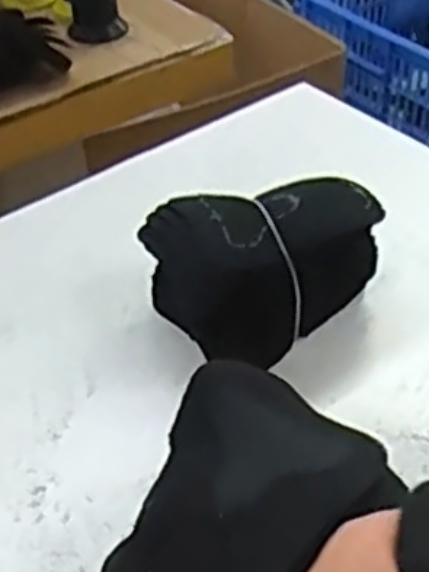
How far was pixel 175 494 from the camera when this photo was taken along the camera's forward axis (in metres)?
0.412

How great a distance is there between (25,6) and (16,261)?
40.2 centimetres

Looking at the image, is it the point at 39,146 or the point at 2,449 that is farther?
the point at 39,146

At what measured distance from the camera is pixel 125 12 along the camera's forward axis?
0.883 metres

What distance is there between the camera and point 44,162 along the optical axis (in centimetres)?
82.7

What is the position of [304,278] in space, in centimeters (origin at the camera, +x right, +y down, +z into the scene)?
(5.7, -0.5, 54.9)

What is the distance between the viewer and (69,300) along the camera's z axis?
1.971 ft

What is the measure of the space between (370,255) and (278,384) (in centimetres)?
16.6

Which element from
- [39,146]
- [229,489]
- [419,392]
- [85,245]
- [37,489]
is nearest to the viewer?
[229,489]

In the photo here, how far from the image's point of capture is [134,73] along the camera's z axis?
837 mm

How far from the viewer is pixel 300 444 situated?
16.24 inches

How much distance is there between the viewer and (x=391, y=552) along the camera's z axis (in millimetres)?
256

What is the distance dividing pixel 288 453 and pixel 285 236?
167 mm

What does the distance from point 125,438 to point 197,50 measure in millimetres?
471

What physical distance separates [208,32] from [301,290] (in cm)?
43.1

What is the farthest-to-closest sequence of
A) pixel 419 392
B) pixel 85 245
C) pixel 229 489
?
pixel 85 245, pixel 419 392, pixel 229 489

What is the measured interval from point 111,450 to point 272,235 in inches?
6.34

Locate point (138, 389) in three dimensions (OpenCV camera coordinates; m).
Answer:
(-0.047, 0.065, 0.547)

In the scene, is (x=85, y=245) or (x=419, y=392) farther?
(x=85, y=245)

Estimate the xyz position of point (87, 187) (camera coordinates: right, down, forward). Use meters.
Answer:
(-0.101, -0.079, 0.700)

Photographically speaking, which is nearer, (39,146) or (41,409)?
(41,409)

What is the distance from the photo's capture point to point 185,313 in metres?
0.557

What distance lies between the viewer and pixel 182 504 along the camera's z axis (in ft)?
1.336
